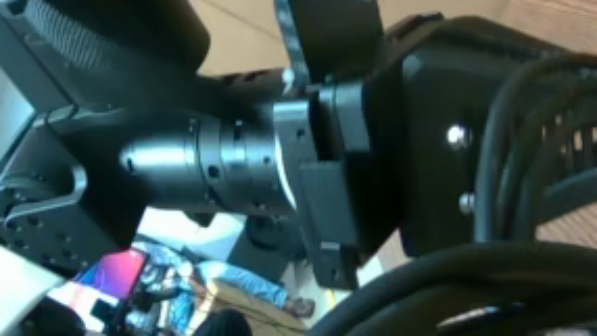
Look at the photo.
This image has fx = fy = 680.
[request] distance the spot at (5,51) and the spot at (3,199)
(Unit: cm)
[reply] 7.9 cm.
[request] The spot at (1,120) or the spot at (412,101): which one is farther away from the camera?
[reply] The spot at (1,120).
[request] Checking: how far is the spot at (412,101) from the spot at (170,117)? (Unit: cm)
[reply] 9.9 cm.
